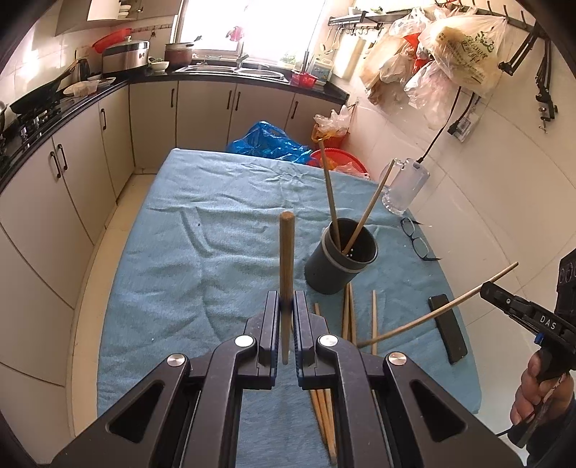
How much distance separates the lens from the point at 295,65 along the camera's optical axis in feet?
4.589

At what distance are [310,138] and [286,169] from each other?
102.9 cm

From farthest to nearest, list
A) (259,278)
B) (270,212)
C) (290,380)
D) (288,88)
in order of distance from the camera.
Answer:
1. (288,88)
2. (270,212)
3. (259,278)
4. (290,380)

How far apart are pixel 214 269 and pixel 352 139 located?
1156 millimetres

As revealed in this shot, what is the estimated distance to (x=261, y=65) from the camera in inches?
51.49

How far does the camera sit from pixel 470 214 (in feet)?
1.622

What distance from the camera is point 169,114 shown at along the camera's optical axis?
43.51 inches

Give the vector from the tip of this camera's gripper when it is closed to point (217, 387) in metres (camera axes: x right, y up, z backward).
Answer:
(-0.021, -0.010, 0.076)

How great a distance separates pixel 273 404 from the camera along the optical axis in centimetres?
21.6

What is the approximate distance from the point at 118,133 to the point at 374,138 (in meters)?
1.480

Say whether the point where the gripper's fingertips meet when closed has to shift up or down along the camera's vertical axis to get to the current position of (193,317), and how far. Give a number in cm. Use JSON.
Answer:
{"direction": "down", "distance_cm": 6.7}

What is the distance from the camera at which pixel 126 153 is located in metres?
1.152

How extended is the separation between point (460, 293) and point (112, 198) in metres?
1.793

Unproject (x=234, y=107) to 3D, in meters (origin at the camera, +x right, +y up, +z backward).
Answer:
(-0.322, 0.821, -1.172)

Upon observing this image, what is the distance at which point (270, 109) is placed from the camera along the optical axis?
121.9 cm

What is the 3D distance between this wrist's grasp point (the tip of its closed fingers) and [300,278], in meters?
0.223

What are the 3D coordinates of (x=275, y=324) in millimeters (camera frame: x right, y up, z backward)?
(-5, -37, -93)

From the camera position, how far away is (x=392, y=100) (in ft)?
2.621

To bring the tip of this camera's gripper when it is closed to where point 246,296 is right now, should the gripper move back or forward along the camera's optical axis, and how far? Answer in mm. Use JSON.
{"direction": "forward", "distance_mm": 174}

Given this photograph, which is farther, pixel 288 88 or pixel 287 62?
pixel 287 62

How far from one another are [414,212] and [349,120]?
702 mm

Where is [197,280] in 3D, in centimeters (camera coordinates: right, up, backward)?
(-12.8, -5.9, -29.6)

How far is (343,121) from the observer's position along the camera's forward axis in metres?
1.088

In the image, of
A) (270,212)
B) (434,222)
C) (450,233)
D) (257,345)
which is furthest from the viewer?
(434,222)

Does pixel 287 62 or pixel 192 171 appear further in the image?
pixel 287 62

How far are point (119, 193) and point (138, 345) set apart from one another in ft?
4.624
